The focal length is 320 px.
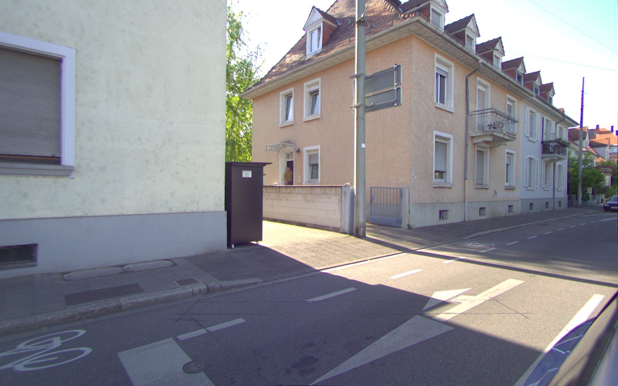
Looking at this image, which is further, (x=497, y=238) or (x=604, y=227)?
(x=604, y=227)

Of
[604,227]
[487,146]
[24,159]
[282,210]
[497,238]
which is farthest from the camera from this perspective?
[487,146]

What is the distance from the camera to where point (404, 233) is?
1067cm

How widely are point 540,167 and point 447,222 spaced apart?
14292 mm

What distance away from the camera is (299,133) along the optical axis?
56.8ft

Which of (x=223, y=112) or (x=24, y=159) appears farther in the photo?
(x=223, y=112)

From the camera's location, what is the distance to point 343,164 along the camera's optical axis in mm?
14798

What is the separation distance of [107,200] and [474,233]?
1102 centimetres

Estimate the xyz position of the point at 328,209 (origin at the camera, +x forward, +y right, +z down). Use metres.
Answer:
(10.63, 0.77, 0.63)

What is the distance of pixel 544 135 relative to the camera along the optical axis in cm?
2326

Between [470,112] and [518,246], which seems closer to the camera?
[518,246]

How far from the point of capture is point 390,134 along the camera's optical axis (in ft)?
42.1

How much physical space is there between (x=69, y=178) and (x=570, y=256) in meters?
10.5

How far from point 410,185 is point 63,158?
10.6 metres

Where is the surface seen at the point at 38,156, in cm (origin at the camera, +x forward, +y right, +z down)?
(529, -442, -53)

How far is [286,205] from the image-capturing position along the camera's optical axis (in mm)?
12394

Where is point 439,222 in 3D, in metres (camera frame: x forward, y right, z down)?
(13.38, 5.63, 1.34)

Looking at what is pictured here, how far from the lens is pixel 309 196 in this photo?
1136 cm

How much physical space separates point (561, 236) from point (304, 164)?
432 inches

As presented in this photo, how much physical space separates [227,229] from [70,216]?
302 cm

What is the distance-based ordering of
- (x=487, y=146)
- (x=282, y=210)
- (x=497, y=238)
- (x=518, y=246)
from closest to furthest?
(x=518, y=246)
(x=497, y=238)
(x=282, y=210)
(x=487, y=146)

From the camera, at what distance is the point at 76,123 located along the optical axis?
5439 millimetres

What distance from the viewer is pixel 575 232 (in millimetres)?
12087
